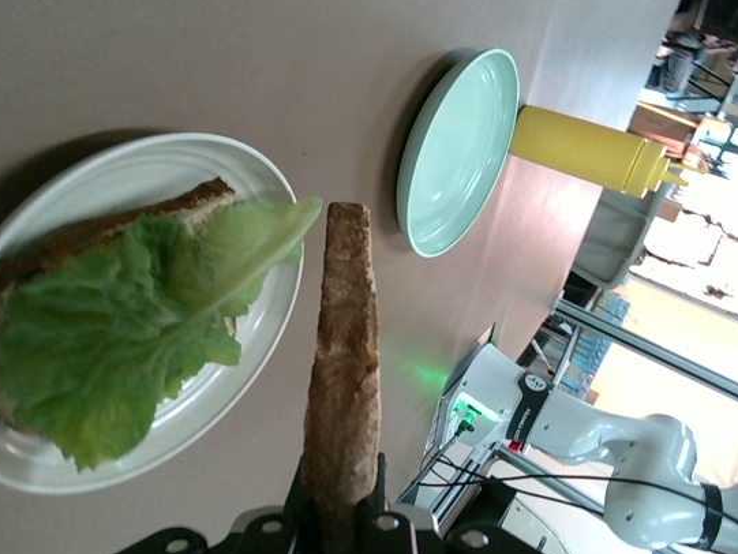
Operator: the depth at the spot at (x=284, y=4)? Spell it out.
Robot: Eleven inches.
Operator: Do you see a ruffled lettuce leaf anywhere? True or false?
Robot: True.
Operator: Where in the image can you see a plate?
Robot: (x=263, y=347)
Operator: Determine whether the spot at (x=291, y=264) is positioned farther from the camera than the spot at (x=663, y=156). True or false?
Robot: False.
